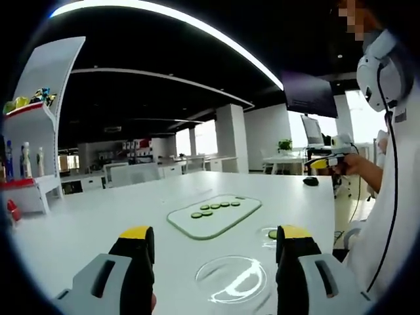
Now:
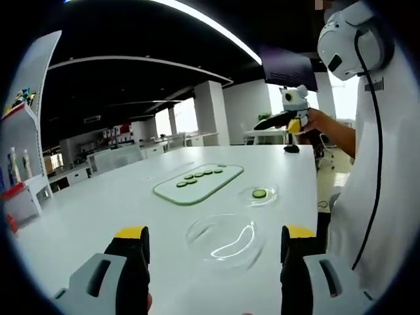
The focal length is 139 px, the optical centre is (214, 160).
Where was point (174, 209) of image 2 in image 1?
[187, 242]
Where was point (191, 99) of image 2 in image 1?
[213, 121]
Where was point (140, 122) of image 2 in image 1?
[161, 139]
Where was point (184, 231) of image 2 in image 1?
[193, 268]
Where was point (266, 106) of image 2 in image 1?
[286, 133]
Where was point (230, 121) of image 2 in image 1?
[249, 146]
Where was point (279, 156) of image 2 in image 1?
[298, 189]
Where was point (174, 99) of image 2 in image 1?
[195, 120]
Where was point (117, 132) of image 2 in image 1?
[137, 146]
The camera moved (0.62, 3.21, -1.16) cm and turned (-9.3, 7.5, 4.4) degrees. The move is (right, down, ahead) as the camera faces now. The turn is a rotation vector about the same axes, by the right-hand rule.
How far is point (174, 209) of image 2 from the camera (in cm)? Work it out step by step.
Same point in image 1: (187, 242)
Lens distortion: too large to triangulate
Estimated depth ≈ 29.1 cm
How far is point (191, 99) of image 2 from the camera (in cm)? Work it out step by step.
Same point in image 1: (213, 121)
Lens distortion: too large to triangulate
Estimated depth ≈ 537.9 cm
